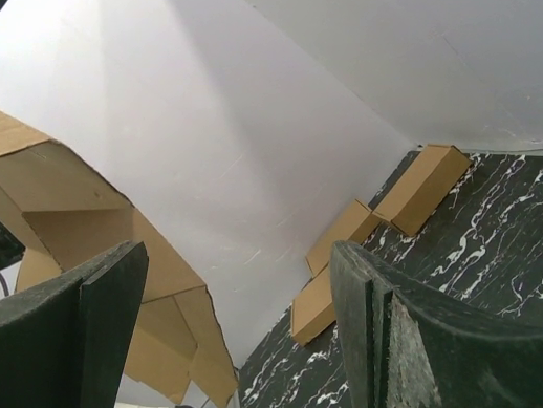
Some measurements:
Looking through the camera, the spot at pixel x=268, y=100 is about ninety-nine centimetres away.
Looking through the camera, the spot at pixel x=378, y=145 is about one hundred four centimetres away.
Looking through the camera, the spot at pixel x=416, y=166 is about eighty-three centimetres away.
